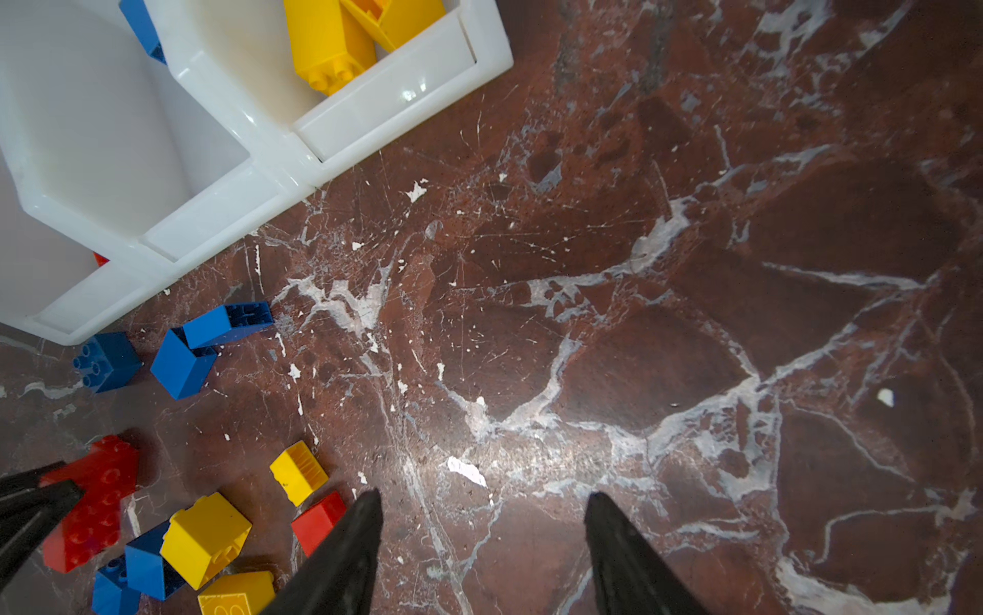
Relative to the blue lego at (x=107, y=362), is a rightward gripper move in the camera view a move toward or away from it? Return JSON. Answer: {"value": "away from"}
Would the blue lego at (x=107, y=362) mostly fit inside a crop of the image's left half? Return JSON. Answer: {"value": "yes"}
